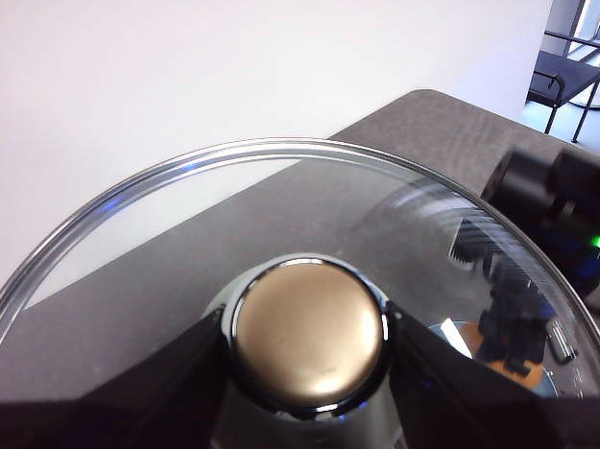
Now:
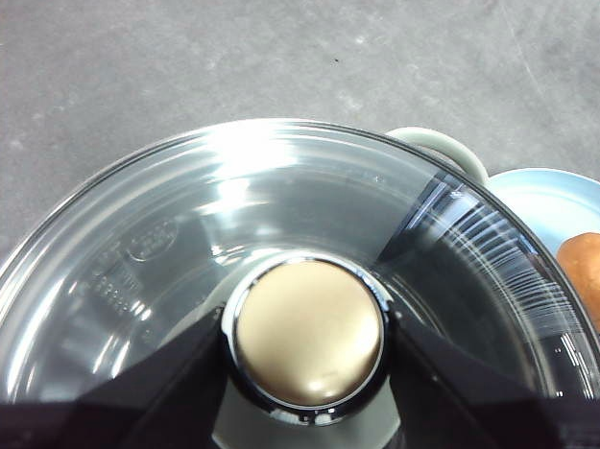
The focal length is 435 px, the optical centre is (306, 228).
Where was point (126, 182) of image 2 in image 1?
hidden
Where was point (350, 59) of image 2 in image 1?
hidden
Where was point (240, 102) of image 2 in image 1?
hidden
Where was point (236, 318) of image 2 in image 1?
moved
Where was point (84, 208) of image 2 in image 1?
hidden
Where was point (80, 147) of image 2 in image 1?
hidden
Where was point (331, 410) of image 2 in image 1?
moved
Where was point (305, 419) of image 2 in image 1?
moved
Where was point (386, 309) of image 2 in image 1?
on the gripper
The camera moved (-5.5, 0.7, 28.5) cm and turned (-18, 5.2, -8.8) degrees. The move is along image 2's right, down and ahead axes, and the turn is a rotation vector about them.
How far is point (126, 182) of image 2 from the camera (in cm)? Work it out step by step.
Same point in image 1: hidden, so can't triangulate
Estimated depth ≈ 20.0 cm
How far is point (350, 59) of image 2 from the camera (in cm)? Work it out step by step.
Same point in image 1: hidden, so can't triangulate
Estimated depth ≈ 44.8 cm
